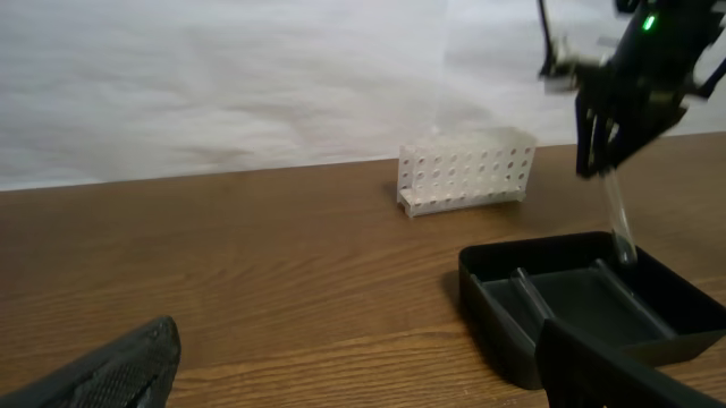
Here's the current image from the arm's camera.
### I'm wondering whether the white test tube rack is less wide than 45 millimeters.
No.

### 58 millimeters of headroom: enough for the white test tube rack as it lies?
No.

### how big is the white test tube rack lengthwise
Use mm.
Roughly 185 millimeters.

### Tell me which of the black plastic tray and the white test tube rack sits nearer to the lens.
The black plastic tray.

